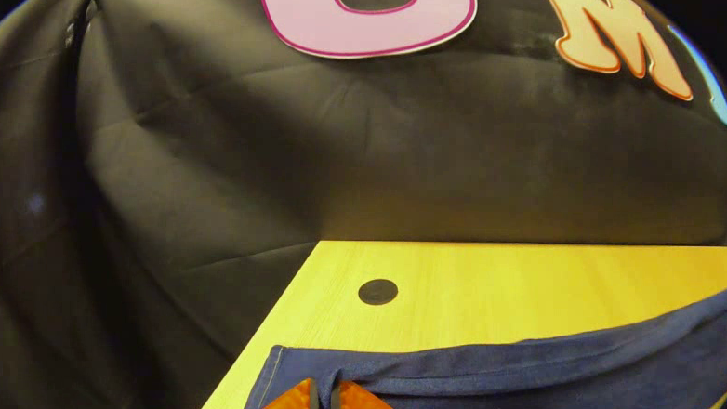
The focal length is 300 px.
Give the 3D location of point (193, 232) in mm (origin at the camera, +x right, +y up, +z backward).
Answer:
(-274, -43, -425)

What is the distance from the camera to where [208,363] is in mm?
506

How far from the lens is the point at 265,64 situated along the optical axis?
312 mm

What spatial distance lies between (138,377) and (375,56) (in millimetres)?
753

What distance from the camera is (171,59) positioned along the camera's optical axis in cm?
31.7

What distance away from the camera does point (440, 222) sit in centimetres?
35.0

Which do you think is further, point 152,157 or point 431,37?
point 152,157

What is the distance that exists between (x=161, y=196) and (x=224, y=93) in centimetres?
21.9

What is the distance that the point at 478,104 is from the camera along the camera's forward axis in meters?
0.294

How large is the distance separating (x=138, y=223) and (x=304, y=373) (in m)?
0.438

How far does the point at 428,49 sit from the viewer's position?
27.9 centimetres

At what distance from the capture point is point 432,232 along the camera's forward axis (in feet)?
1.158

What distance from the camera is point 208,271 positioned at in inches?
17.57

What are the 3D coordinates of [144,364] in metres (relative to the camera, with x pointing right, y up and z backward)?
(-0.455, -0.360, -0.405)

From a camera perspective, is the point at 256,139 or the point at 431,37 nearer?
the point at 431,37

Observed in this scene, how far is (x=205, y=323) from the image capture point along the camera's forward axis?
48.8cm

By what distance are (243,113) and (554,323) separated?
0.427 meters

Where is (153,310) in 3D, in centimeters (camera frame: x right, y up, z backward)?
(-42.8, -22.9, -46.0)

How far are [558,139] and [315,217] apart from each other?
0.324m

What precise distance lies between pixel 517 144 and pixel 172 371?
0.787 metres

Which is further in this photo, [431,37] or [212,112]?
[212,112]
